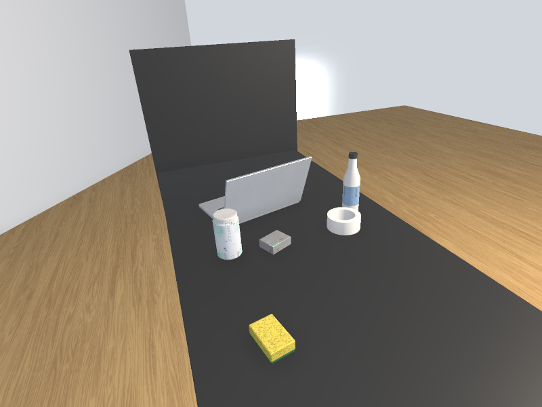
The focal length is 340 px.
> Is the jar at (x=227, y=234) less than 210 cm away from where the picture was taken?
yes
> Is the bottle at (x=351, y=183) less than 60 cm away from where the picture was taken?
no
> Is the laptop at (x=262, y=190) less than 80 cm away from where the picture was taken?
no
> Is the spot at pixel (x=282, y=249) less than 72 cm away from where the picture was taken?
no
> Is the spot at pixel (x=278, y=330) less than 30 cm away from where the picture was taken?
no
